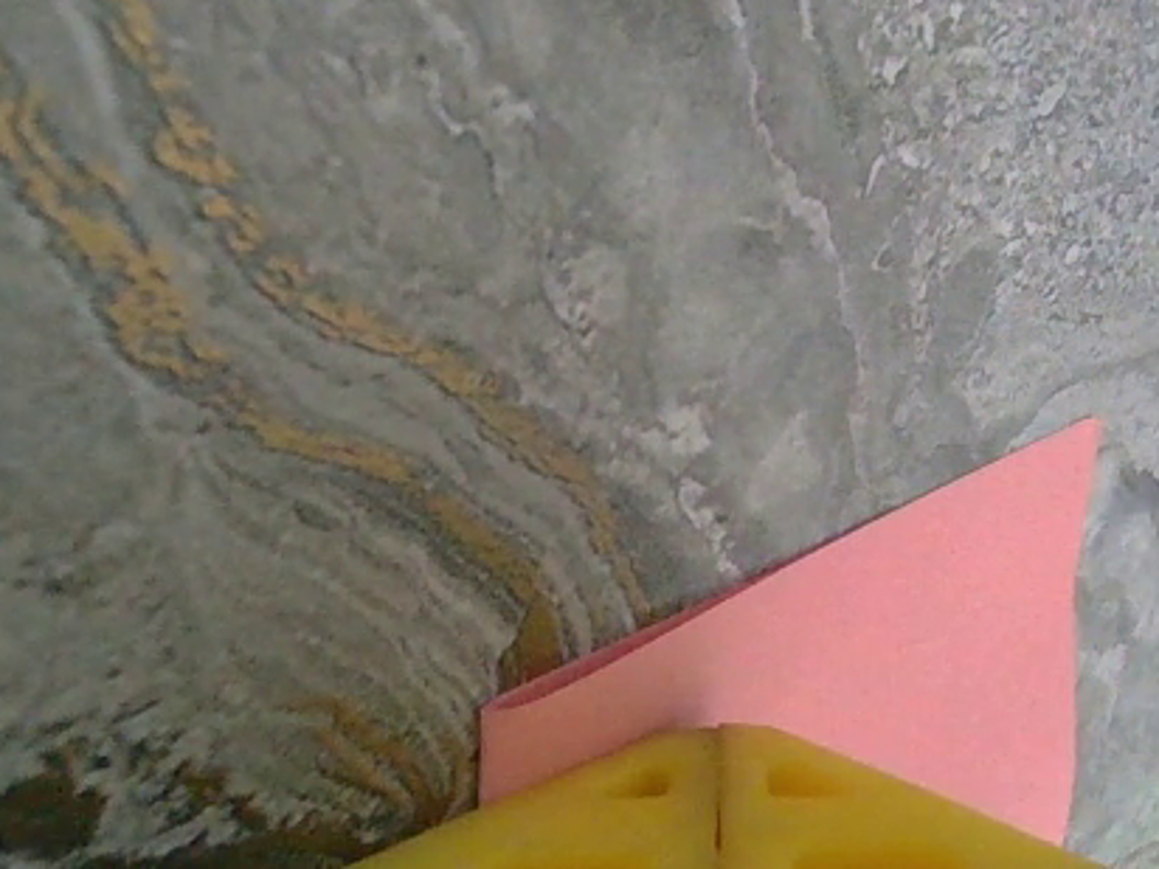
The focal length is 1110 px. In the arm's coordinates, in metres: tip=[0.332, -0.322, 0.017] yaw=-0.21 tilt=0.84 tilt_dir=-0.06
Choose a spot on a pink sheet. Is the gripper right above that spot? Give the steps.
Pink sheet: pixel (879, 656)
Going straight down, the gripper lands at: (688, 777)
Offset right in the image: about 0.029 m
Offset up in the image: about -0.002 m
Image right, in the arm's axes = (cos(yaw), sin(yaw)) = (cos(-0.21), sin(-0.21)) = (0.978, -0.208)
Image up, in the arm's axes = (-sin(yaw), cos(yaw)) = (0.208, 0.978)
Move = offset right * image right + offset up * image up = 0.029 * (0.978, -0.208) + (-0.002) * (0.208, 0.978) = (0.028, -0.008) m
New position = tip + move = (0.332, -0.322) + (0.028, -0.008) = (0.360, -0.330) m
Length of the move = sqrt(0.028^2 + (-0.008)^2) = 0.029 m
Lined up (within 0.02 m)? 0.029 >= 0.02, so no
